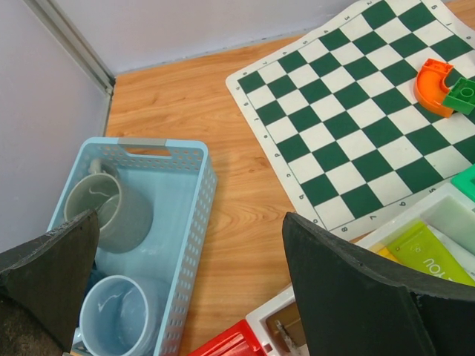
The light blue mug at 113,316 lies roughly 12.9 in from the fingertips.
Along the gripper's pointing direction, the light blue basket at 200,193 lies ahead of the fingertips by 6.4 in.
The lateral offset of the light blue basket at 200,193 from the gripper fingertips is 0.4 in right.
